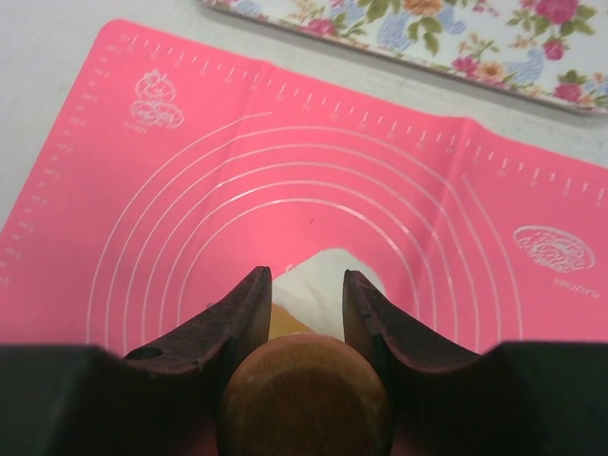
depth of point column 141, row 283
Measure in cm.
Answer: Roughly 26.3cm.
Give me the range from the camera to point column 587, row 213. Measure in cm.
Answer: Around 23.8cm.
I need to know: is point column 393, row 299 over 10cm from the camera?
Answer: Yes
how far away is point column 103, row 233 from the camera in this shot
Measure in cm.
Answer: Its depth is about 27.2cm.
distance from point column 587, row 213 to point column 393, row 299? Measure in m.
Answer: Around 0.126m, point to point.
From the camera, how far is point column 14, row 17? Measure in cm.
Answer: Around 30.9cm.
